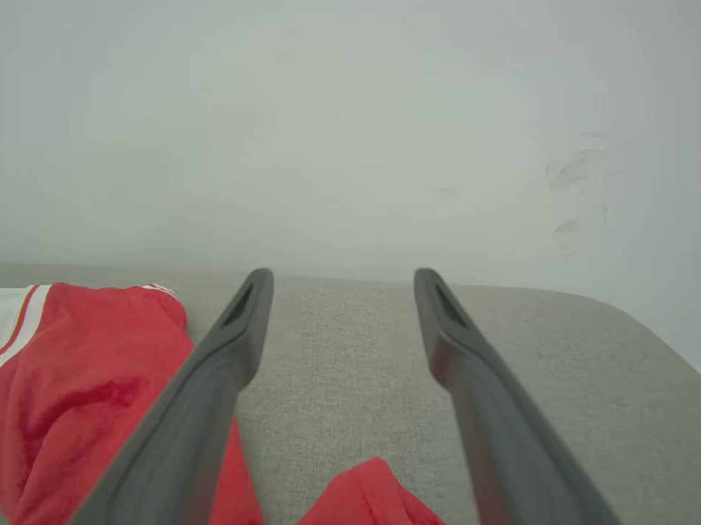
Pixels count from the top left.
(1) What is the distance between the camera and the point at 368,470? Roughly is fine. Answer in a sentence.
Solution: It's 8 inches away.
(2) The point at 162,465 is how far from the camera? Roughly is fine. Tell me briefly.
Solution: Depth: 2 inches.
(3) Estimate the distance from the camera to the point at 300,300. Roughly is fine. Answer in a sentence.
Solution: I'd say 15 inches.
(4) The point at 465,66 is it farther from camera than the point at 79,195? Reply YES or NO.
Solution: NO.
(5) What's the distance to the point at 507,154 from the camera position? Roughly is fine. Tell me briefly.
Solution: Somewhere near 22 inches.
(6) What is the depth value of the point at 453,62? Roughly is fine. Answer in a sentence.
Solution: I'd estimate 20 inches.
